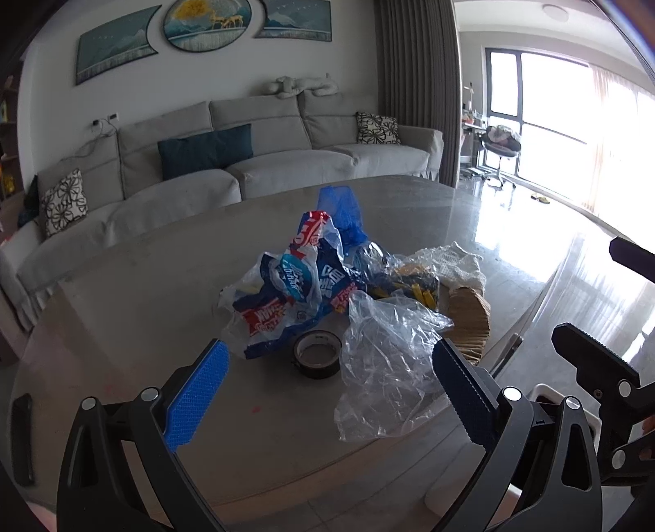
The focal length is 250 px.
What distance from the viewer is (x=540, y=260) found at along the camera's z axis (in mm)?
371

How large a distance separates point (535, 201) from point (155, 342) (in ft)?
10.955

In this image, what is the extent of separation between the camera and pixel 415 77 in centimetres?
172.3

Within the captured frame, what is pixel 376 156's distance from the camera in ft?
5.029

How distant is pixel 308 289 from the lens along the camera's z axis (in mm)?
226

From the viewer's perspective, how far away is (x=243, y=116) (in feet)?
4.948

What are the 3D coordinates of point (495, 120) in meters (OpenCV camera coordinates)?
(2.534, -2.345, 2.646)

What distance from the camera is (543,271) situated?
0.343 m

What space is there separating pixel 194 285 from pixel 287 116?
6.006 ft

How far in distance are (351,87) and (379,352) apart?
8.636 ft

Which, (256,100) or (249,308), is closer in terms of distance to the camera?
(249,308)

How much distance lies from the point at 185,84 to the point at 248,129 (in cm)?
76.3

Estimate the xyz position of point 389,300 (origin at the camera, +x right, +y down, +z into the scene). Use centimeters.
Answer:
(5.7, 2.4, 22.8)

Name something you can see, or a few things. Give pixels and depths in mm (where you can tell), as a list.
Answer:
- blue bag (344,209): 344 mm
- round grey bench (143,295): 327 mm
- crumpled clear plastic bag (385,364)
- printed red-white-blue bag (287,287): 252 mm
- yellow-and-dark wrapper (418,289): 261 mm
- white cloth (459,262)

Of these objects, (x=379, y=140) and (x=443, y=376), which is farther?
(x=379, y=140)

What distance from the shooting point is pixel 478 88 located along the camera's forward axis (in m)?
2.458

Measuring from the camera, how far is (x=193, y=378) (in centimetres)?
7.5

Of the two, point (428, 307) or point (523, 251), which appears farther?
point (523, 251)
